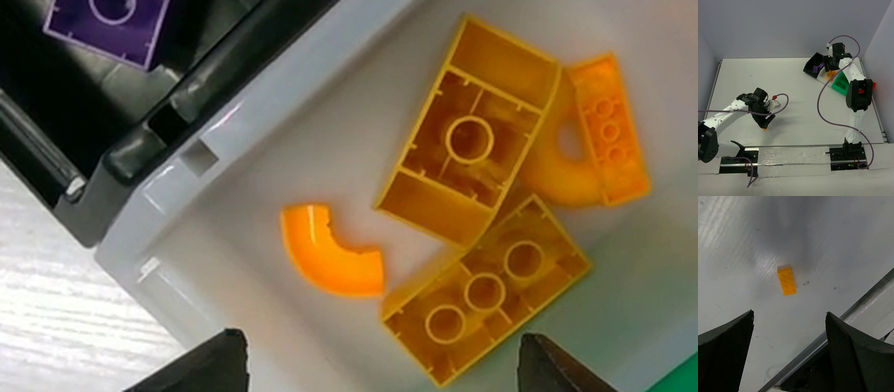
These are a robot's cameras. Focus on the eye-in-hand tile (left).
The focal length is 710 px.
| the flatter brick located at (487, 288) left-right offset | right by 0.031 metres |
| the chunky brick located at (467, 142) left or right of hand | right |
